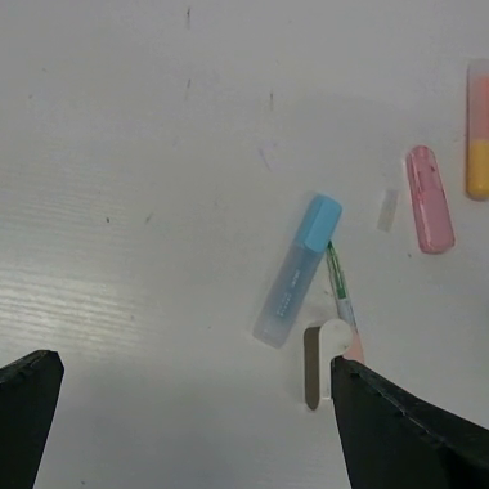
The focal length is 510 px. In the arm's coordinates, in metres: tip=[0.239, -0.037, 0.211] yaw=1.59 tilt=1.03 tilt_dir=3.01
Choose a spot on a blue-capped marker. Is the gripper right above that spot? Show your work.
Blue-capped marker: pixel (304, 259)
Going straight down, the gripper lands at: (135, 371)
Offset right in the image ~ 0.116 m
Offset up in the image ~ 0.081 m
Image right, in the arm's axes = (cos(yaw), sin(yaw)) = (cos(1.59), sin(1.59)) = (-0.019, 1.000)
Image up, in the arm's axes = (-sin(yaw), cos(yaw)) = (-1.000, -0.019)
Move = offset right * image right + offset up * image up = 0.116 * (-0.019, 1.000) + 0.081 * (-1.000, -0.019) = (-0.083, 0.114) m
Goal = tip + move = (0.239, -0.037) + (-0.083, 0.114) = (0.156, 0.077) m
Distance to move = sqrt((-0.083)**2 + 0.114**2) = 0.141 m
Lined up (within 0.02 m)? 0.141 >= 0.02, so no
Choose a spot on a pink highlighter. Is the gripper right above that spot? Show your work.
Pink highlighter: pixel (433, 218)
Going straight down, the gripper lands at: (135, 371)
Offset right in the image ~ 0.223 m
Offset up in the image ~ 0.120 m
Image right, in the arm's axes = (cos(yaw), sin(yaw)) = (cos(1.59), sin(1.59)) = (-0.019, 1.000)
Image up, in the arm's axes = (-sin(yaw), cos(yaw)) = (-1.000, -0.019)
Move = offset right * image right + offset up * image up = 0.223 * (-0.019, 1.000) + 0.120 * (-1.000, -0.019) = (-0.124, 0.221) m
Goal = tip + move = (0.239, -0.037) + (-0.124, 0.221) = (0.115, 0.184) m
Distance to move = sqrt((-0.124)**2 + 0.221**2) = 0.253 m
Lined up (within 0.02 m)? 0.253 >= 0.02, so no
